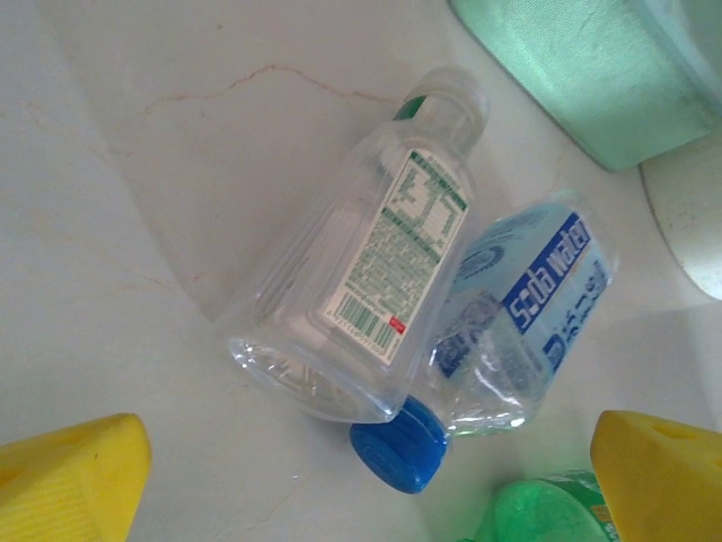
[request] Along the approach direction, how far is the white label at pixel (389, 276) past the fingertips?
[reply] 5 cm
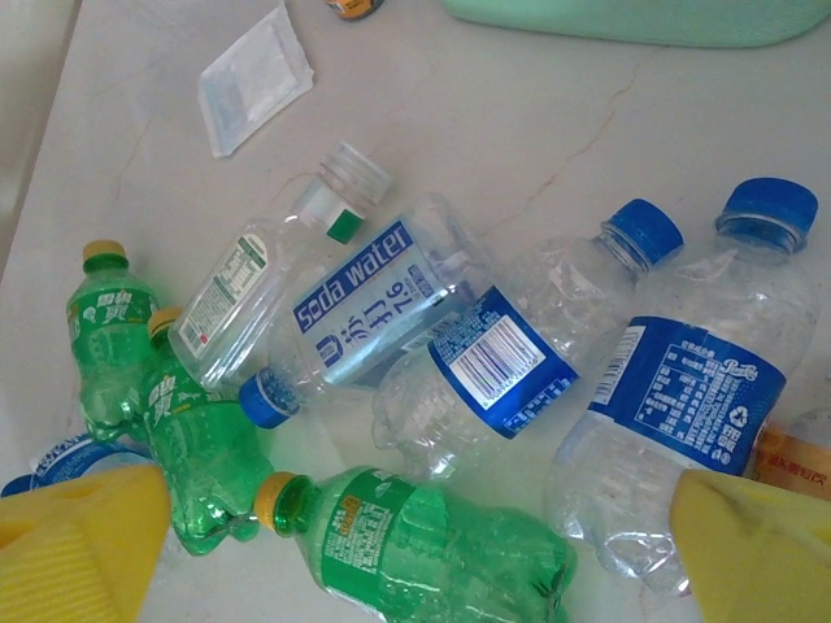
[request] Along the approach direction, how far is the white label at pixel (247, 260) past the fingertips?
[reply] 20 cm
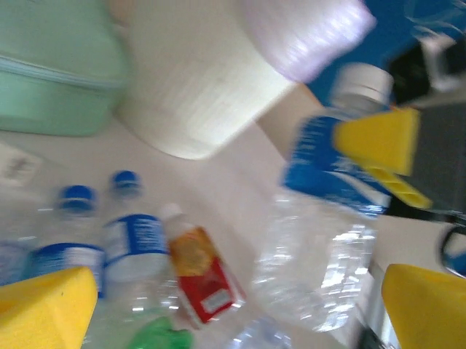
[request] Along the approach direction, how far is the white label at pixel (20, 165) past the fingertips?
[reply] 14 cm
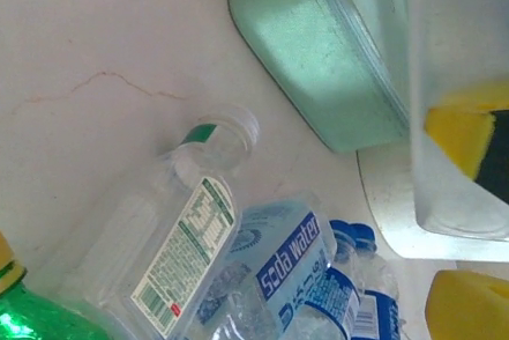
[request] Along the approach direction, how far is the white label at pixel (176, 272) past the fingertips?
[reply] 8 cm
